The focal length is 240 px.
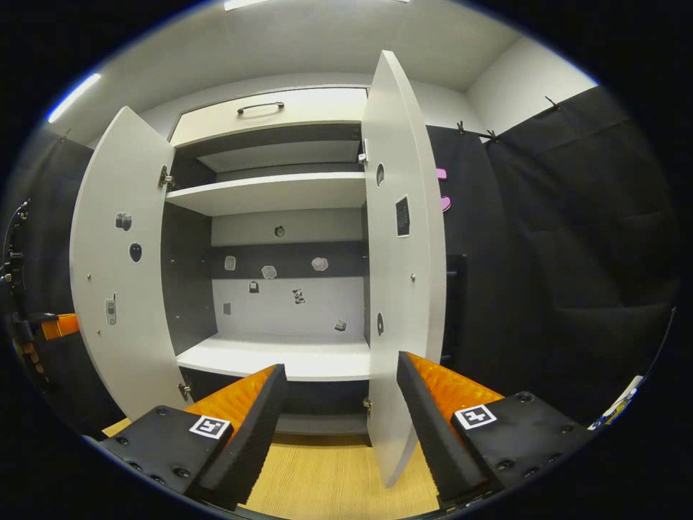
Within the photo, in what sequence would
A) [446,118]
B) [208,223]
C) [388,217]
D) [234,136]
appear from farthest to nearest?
1. [446,118]
2. [208,223]
3. [234,136]
4. [388,217]

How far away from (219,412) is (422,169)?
232 millimetres

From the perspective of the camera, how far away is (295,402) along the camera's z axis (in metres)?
0.572

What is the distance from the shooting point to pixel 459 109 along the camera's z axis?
1.256m

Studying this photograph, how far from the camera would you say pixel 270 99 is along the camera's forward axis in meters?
0.422

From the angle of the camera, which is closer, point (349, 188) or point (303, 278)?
point (349, 188)

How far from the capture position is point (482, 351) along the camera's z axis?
0.887 m

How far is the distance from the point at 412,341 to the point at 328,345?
0.478 metres

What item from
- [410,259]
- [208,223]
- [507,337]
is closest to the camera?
[410,259]

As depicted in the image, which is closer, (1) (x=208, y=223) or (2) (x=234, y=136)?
(2) (x=234, y=136)

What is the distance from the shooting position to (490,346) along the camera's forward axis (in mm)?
883

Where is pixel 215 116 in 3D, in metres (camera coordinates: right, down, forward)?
(-0.326, -0.421, 0.409)

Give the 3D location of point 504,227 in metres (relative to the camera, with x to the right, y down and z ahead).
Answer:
(0.759, -0.179, 0.915)

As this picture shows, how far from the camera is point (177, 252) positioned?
1.649 feet

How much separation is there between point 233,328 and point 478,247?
106.8 cm

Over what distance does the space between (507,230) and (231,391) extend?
47.30 inches

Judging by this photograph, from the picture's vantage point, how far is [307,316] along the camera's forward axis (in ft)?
2.360

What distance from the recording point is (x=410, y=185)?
204 millimetres

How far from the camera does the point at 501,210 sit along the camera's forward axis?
0.923 m

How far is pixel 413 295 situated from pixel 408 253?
48mm

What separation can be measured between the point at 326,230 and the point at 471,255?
25.72 inches

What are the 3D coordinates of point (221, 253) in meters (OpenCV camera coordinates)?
(-0.424, -0.026, 0.703)

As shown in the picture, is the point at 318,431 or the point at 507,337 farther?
the point at 507,337
